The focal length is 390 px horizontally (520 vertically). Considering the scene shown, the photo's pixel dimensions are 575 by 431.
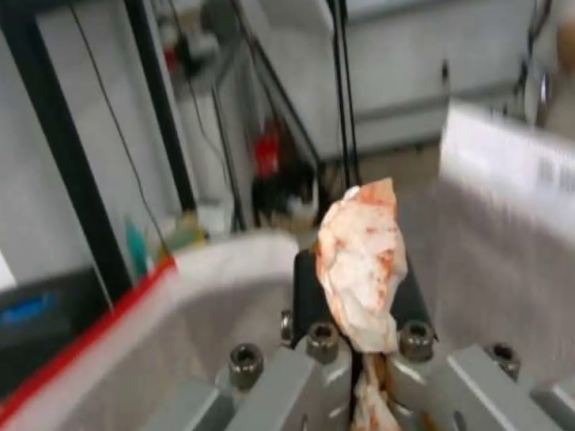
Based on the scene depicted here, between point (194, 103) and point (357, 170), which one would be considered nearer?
point (194, 103)

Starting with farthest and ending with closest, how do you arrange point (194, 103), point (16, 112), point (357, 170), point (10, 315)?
point (357, 170), point (194, 103), point (16, 112), point (10, 315)

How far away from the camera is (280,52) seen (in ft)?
9.181

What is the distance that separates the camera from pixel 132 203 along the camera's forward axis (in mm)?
1228

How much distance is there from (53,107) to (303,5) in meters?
1.037

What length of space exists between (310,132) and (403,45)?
32.25 inches

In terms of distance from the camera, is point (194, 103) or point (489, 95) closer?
point (194, 103)

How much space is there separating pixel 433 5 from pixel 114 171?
232.9 centimetres

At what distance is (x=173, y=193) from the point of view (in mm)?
1490

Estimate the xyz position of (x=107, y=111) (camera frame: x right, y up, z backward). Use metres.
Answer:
(-0.507, 0.221, -1.139)

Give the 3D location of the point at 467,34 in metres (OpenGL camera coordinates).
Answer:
(1.275, 0.958, -2.688)

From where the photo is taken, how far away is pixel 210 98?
1860mm

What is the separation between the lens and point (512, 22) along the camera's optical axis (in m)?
2.641

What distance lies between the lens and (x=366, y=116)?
2.940 meters

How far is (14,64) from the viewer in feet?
2.648

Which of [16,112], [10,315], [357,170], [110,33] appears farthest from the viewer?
[357,170]

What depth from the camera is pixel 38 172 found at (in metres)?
0.841

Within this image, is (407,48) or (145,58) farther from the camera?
(407,48)

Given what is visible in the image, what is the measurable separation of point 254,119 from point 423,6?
1.302 metres

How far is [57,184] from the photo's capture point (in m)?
0.888

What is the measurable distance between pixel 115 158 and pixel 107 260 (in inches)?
13.61

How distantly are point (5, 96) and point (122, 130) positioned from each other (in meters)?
0.437

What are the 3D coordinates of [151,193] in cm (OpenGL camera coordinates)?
(-45.9, 5.4, -134.5)
